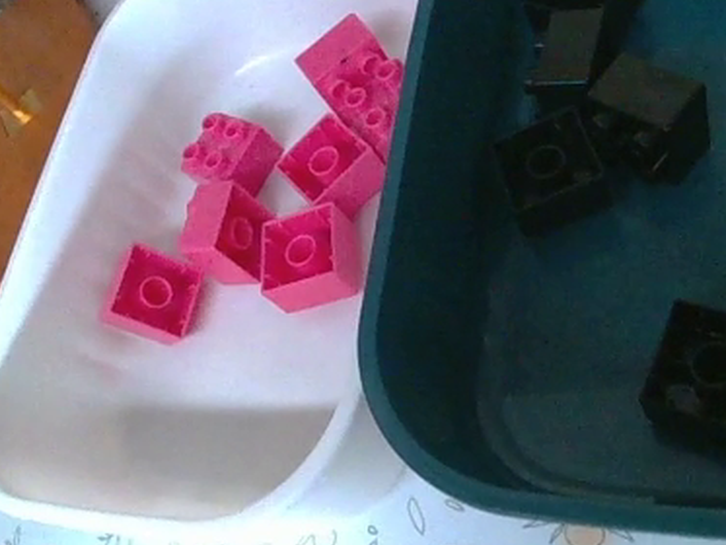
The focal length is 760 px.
| pixel (220, 283) z distance from camera | 330 mm |
| depth reading for pixel (109, 131) | 335 mm |
| pixel (398, 232) vs pixel (240, 450) closest | Pixel (398, 232) |
| pixel (30, 281) observed depth | 299 mm |
| pixel (510, 145) depth | 261 mm |
| lens-to-pixel (320, 386) distance | 285 mm |
| point-to-point distance pixel (398, 232)–pixel (320, 386) | 90 mm |
| Euclidean distance pixel (30, 281) to pixel (510, 145) | 188 mm |
